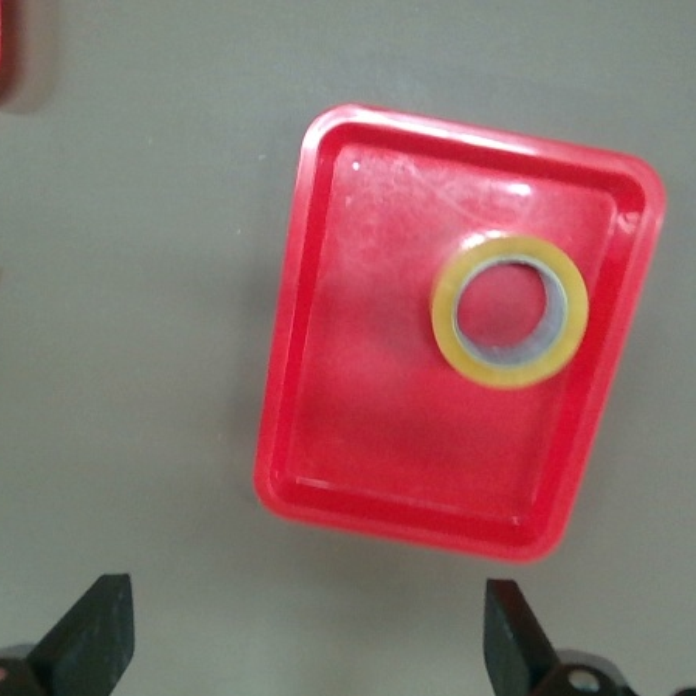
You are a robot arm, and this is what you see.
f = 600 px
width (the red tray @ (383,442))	26.5 centimeters.
